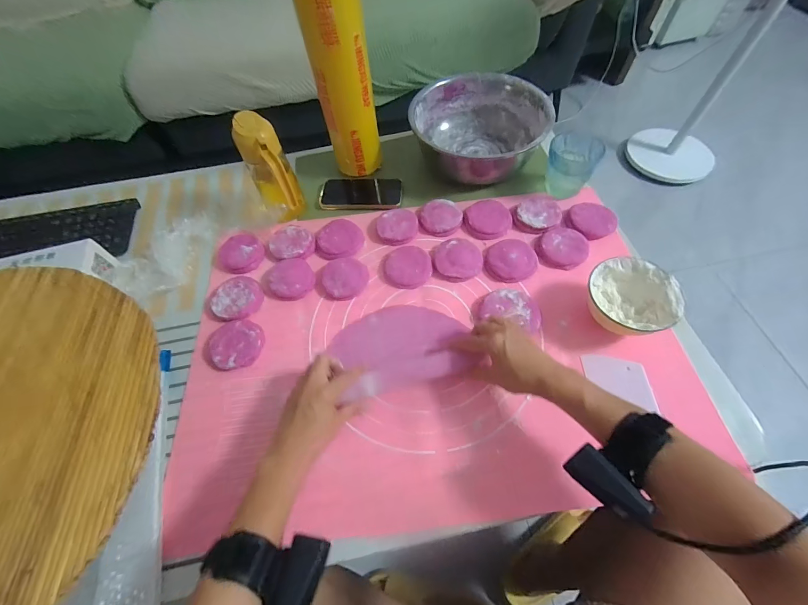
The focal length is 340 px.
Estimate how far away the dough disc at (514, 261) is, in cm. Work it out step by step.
Endpoints: (484, 261), (538, 261)
Physical span ~ 9.0 cm
Span in the image = 538 - 484 = 54 px
Depth = focal length * physical span / span in the image = 340 * 9.0 / 54 = 56.7 cm
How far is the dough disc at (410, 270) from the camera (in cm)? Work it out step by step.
Endpoints: (381, 267), (432, 267)
Physical span ~ 8.4 cm
Span in the image = 432 - 381 = 51 px
Depth = focal length * physical span / span in the image = 340 * 8.4 / 51 = 56.0 cm
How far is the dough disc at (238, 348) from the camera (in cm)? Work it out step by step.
Endpoints: (205, 345), (263, 345)
Physical span ~ 8.9 cm
Span in the image = 263 - 205 = 58 px
Depth = focal length * physical span / span in the image = 340 * 8.9 / 58 = 52.2 cm
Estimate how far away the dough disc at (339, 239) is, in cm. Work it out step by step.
Endpoints: (314, 238), (364, 238)
Physical span ~ 8.8 cm
Span in the image = 364 - 314 = 50 px
Depth = focal length * physical span / span in the image = 340 * 8.8 / 50 = 59.8 cm
